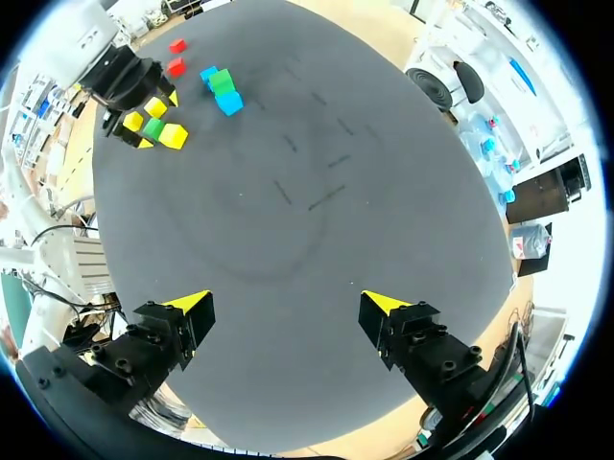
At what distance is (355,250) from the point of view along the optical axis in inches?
9.42

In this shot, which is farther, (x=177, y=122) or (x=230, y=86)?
(x=177, y=122)

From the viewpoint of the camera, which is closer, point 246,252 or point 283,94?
point 246,252

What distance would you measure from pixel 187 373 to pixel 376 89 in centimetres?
56.0

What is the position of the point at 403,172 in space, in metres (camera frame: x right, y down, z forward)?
(0.154, -0.071, 0.250)

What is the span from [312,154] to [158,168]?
24.3cm

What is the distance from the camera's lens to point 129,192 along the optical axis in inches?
10.41

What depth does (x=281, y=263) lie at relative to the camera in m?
0.240

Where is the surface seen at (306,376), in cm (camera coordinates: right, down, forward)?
(1.7, 20.7, 21.7)

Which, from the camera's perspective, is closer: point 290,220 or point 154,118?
point 290,220

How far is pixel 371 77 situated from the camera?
0.905 feet

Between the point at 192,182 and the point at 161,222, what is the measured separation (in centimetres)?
7.6

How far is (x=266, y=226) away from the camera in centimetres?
24.7

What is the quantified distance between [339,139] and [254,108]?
13.7cm

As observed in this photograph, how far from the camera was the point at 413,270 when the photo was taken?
0.232 m

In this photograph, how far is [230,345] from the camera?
0.227 metres

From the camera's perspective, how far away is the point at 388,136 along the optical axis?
0.258 m

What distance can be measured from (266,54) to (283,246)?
369 millimetres

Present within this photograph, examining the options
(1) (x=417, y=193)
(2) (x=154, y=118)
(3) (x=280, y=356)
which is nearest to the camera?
(3) (x=280, y=356)

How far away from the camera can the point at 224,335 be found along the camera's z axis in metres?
0.229

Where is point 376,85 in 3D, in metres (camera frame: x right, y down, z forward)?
(0.144, -0.241, 0.273)

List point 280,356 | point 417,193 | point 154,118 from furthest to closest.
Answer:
point 154,118, point 417,193, point 280,356

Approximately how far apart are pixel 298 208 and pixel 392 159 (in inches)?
5.99
